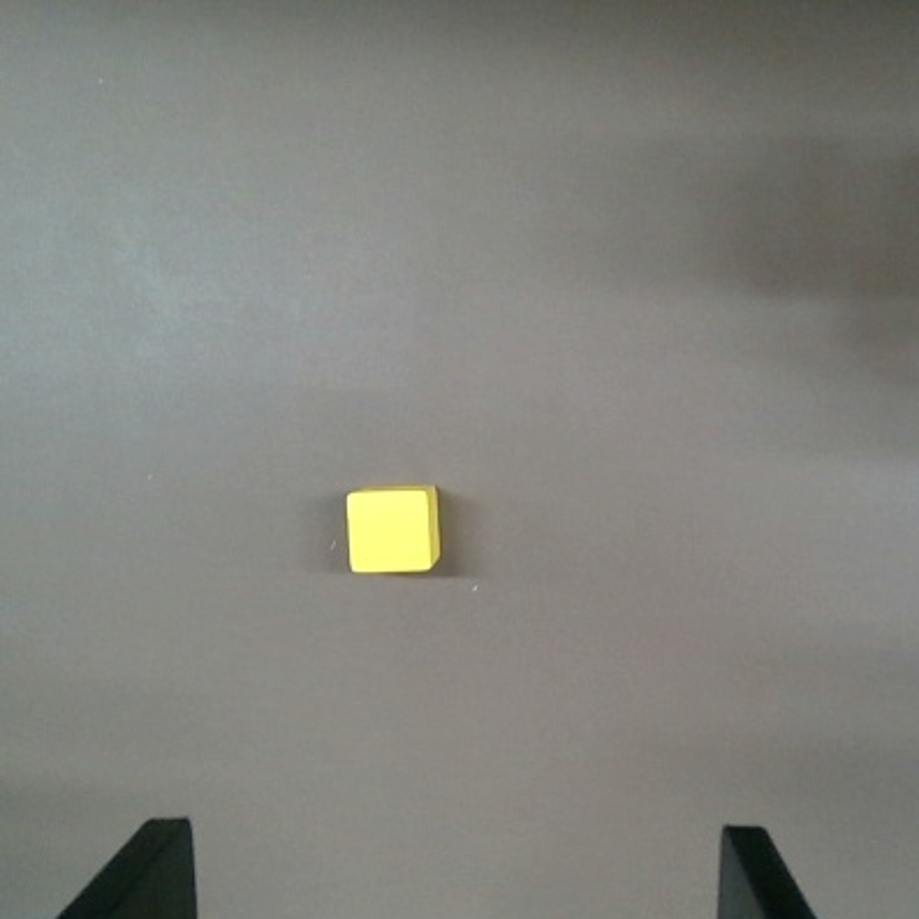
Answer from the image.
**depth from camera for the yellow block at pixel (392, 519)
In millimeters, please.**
About 543mm

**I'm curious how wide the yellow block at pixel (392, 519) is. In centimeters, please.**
About 5.5cm

